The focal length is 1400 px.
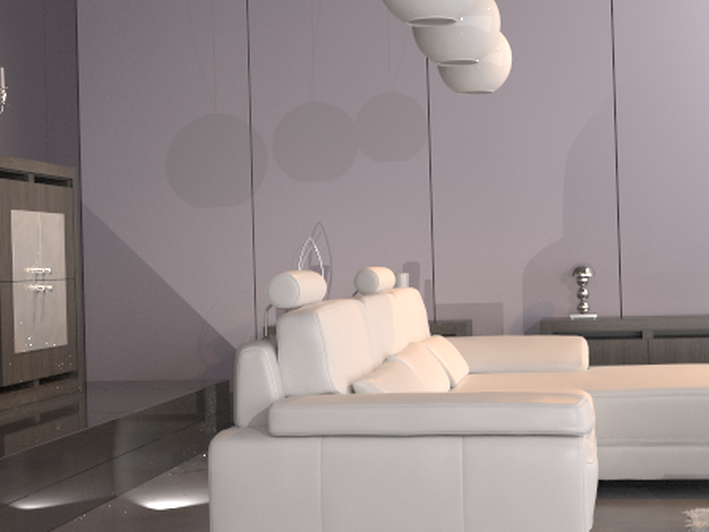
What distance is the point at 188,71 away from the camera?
309 inches

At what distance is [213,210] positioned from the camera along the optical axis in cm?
783

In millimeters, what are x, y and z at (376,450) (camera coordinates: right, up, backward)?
(54, -450, -3417)

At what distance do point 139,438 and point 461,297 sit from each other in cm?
245

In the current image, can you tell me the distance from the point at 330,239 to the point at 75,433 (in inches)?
117

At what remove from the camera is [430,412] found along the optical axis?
3.39m

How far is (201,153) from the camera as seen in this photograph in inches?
309

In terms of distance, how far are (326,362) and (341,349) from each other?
154 mm

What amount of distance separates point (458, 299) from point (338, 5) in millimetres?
1749

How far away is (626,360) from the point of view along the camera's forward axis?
7.05 m

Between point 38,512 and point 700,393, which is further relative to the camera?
point 700,393

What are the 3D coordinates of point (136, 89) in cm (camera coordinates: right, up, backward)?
(-123, 100, -790)

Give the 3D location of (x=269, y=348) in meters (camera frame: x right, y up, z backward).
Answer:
(-0.23, -0.22, -3.70)

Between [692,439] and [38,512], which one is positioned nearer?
[38,512]

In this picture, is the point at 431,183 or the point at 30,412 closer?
the point at 30,412

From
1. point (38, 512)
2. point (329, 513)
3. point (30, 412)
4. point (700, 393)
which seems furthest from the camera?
point (30, 412)

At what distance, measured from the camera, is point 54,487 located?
4.78 m

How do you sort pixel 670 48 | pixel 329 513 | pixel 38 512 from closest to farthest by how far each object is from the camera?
pixel 329 513
pixel 38 512
pixel 670 48

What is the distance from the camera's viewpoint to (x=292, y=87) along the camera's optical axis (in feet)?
25.4

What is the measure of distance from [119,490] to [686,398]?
2180 millimetres

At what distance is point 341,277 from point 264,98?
3.56 ft

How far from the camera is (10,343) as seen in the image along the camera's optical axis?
5913mm

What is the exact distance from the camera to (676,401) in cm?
506
